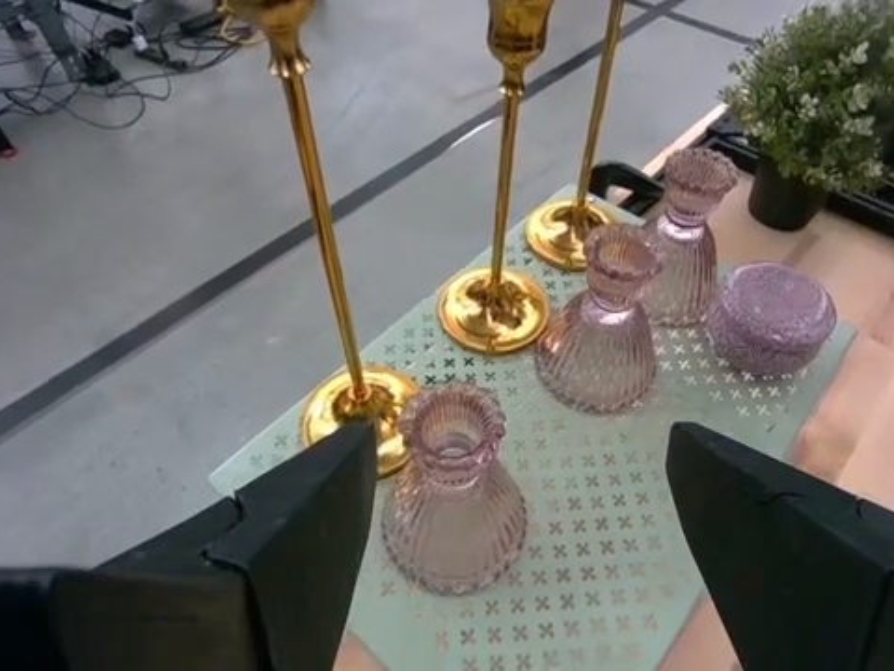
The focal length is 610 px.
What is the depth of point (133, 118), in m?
2.235
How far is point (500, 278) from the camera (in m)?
0.355
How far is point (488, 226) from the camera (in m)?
1.861
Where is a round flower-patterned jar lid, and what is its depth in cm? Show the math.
Location: (777, 304)
Opposite edges: (725, 281), (830, 333)
Span in pixels = sqrt((830 - 725)^2 + (333 - 281)^2) = 117 px
True span ≈ 5.9 cm
Distance = focal length * true span / span in pixels = 610 * 5.9 / 117 = 30.8 cm
